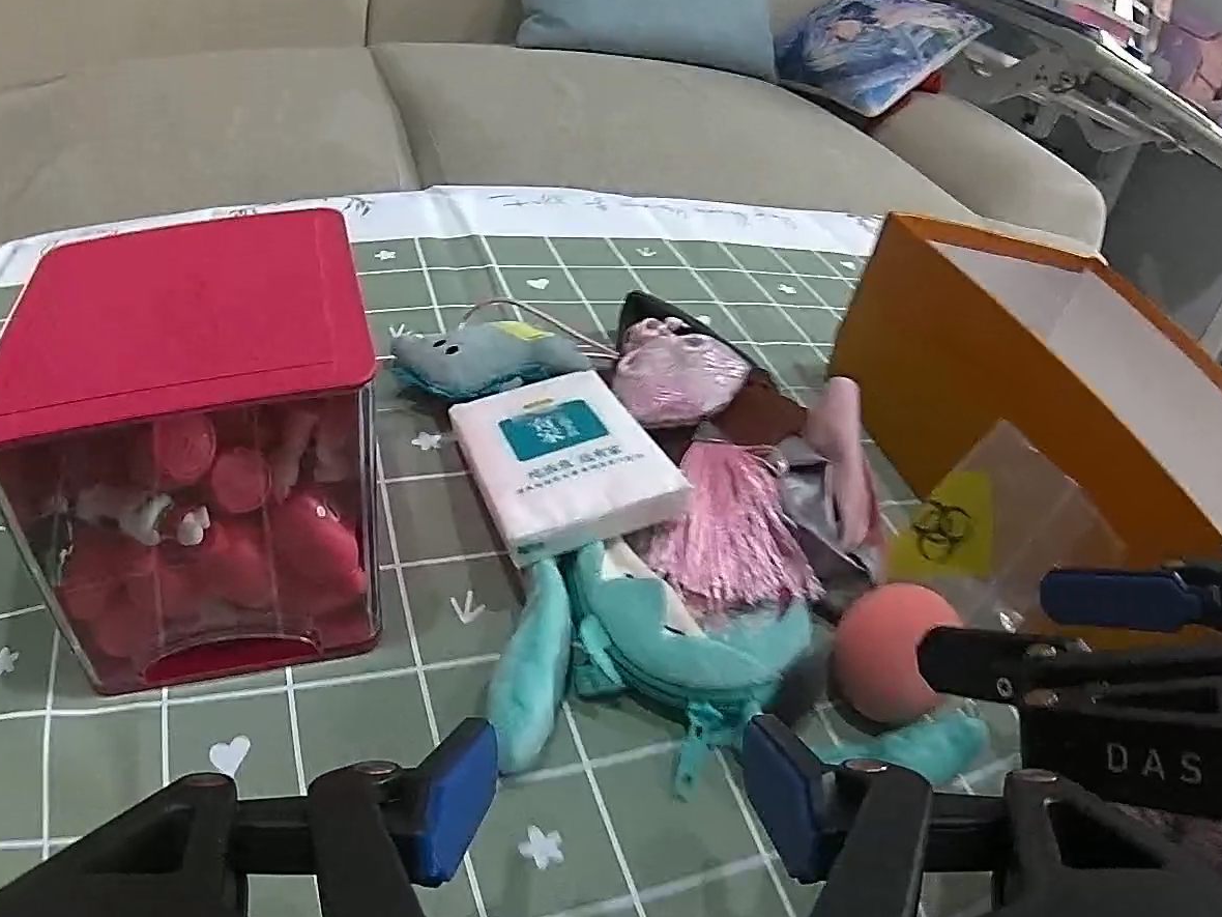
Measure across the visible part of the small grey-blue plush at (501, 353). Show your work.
Real size ≈ 8.5 cm
Endpoints: (397, 375), (570, 339)
Size in the image = √((570 − 397)² + (375 − 339)²) = 177 px
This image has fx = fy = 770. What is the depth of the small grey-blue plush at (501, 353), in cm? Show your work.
Depth = focal length × real size ÷ size in the image = 770 × 8.5 ÷ 177 = 37.0 cm
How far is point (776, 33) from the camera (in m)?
1.151
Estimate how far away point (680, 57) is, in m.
1.038
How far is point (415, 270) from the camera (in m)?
0.475
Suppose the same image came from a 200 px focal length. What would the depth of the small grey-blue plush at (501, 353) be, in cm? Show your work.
Depth = focal length × real size ÷ size in the image = 200 × 8.5 ÷ 177 = 9.6 cm
